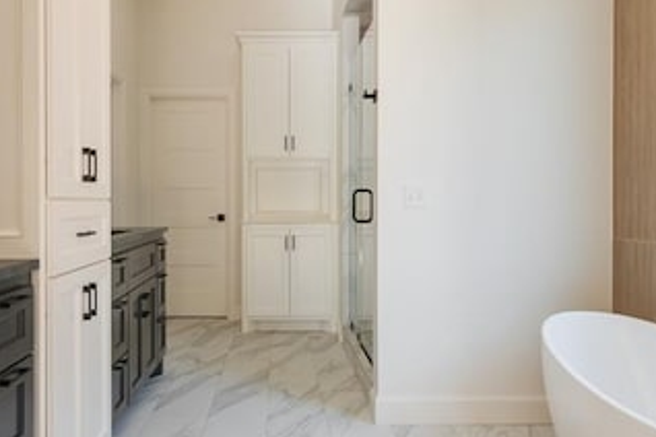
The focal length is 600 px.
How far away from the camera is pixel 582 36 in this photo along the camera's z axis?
2.85 meters

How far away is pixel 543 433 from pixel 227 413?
145cm

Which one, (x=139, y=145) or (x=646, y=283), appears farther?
(x=139, y=145)

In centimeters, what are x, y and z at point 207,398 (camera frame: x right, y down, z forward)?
(-65, 95, 313)

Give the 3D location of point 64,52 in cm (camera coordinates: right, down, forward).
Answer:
(-81, -51, 176)

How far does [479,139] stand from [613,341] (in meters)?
1.01

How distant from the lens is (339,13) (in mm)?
4676

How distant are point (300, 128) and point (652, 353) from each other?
314 cm

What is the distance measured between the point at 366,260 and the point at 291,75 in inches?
75.0

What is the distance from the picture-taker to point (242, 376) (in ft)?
11.7

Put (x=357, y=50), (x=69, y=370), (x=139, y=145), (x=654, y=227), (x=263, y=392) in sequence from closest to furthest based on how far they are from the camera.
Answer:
(x=69, y=370) < (x=654, y=227) < (x=263, y=392) < (x=357, y=50) < (x=139, y=145)

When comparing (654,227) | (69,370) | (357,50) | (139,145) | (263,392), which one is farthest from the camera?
(139,145)

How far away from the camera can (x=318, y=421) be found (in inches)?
113

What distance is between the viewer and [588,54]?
286 cm

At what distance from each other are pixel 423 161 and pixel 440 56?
19.3 inches

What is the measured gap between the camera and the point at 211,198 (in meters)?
5.16

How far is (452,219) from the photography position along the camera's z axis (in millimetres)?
2841

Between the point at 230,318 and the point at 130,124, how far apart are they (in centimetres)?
184

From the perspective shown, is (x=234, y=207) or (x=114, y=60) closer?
(x=114, y=60)

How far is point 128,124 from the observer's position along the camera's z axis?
15.5 ft

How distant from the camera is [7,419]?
1.43 meters

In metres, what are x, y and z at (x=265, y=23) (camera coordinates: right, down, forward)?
(-0.56, -1.69, 5.13)

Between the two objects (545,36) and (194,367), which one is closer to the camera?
(545,36)
